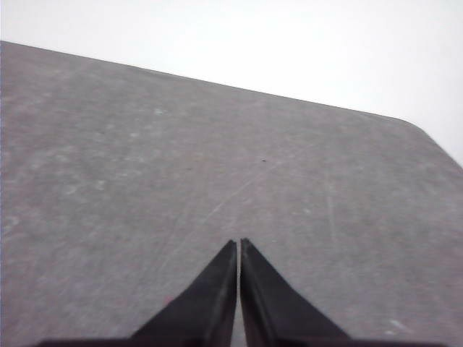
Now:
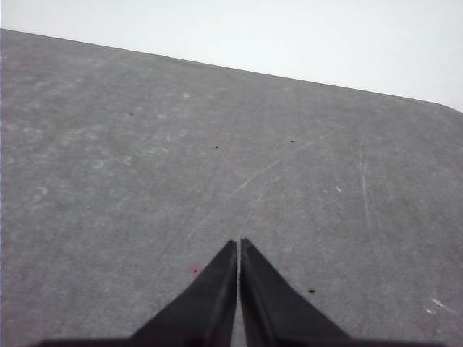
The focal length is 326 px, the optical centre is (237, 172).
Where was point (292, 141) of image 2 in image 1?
[263, 160]
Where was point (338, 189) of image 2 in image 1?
[307, 211]
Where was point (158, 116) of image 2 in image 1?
[130, 135]
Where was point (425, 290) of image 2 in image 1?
[384, 312]
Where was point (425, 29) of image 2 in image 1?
[388, 50]
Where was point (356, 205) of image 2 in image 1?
[323, 227]
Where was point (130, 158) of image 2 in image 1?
[102, 182]
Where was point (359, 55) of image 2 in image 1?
[327, 73]
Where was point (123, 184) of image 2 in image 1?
[96, 211]
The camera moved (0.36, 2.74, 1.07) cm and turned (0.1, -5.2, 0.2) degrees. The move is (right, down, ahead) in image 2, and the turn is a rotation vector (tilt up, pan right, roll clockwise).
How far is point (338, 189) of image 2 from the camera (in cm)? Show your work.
Match in image 1: (307, 211)
Lens distortion: small
Without the rotation = (307, 211) rotated by (-0.1, 5.2, -0.2) degrees = (339, 212)
Shift in y = 212 - 189 = 23 px
Pixels from centre = 212 - 172 = 40 px
Depth = (focal length * move down - pixels from centre * move ahead) / shift = (326 * 2.74 - 40 * 1.07) / 23 = (893.24 - 42.8) / 23 = 850.44 / 23 = 37.0 cm
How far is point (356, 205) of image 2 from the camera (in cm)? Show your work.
Match in image 1: (323, 227)
Lens distortion: small
Without the rotation = (323, 227) rotated by (-0.1, 5.2, -0.2) degrees = (356, 229)
Shift in y = 229 - 205 = 24 px
Pixels from centre = 229 - 172 = 57 px
Depth = (focal length * move down - pixels from centre * move ahead) / shift = (326 * 2.74 - 57 * 1.07) / 24 = (893.24 - 60.99) / 24 = 832.25 / 24 = 34.7 cm
